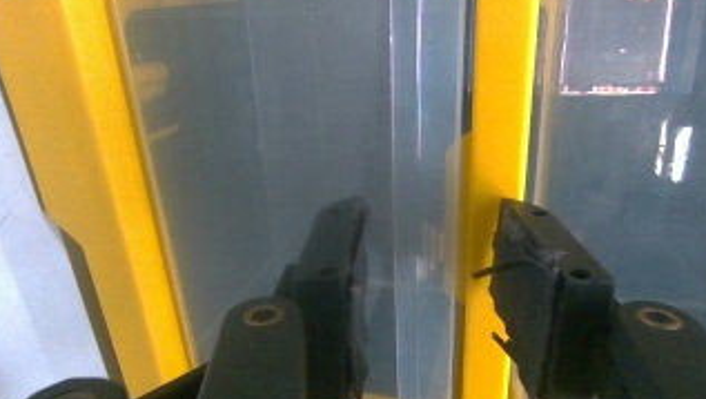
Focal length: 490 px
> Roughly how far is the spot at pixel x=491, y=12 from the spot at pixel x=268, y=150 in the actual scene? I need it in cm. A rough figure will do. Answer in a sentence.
Going straight from the spot at pixel x=491, y=12 to the spot at pixel x=268, y=150 covers 6cm.
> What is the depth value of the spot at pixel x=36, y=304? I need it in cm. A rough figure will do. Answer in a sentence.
The camera sees the spot at pixel x=36, y=304 at a depth of 13cm.
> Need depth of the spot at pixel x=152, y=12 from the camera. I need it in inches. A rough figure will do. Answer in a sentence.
The range from the camera to the spot at pixel x=152, y=12 is 4in.
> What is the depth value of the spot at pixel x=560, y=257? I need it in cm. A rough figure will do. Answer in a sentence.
From where the picture was taken, the spot at pixel x=560, y=257 is about 7cm away.
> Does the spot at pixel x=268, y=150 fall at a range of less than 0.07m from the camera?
No
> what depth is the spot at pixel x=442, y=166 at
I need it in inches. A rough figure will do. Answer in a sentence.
The spot at pixel x=442, y=166 has a depth from the camera of 4in.
